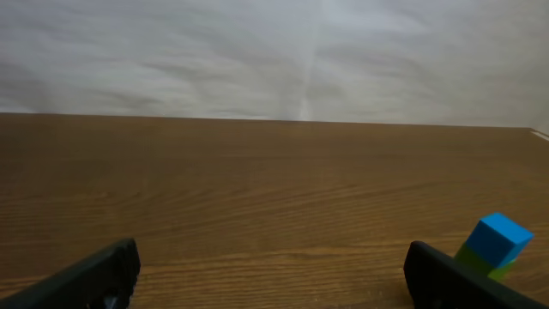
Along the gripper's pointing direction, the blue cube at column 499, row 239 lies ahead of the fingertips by 107 mm.
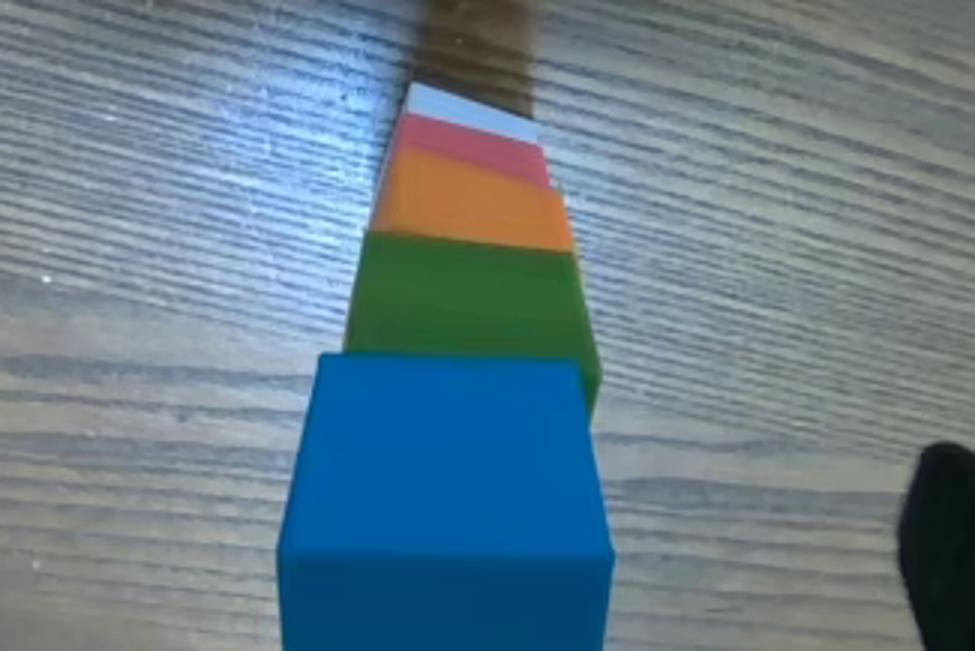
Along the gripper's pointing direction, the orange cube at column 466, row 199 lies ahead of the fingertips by 43 mm.
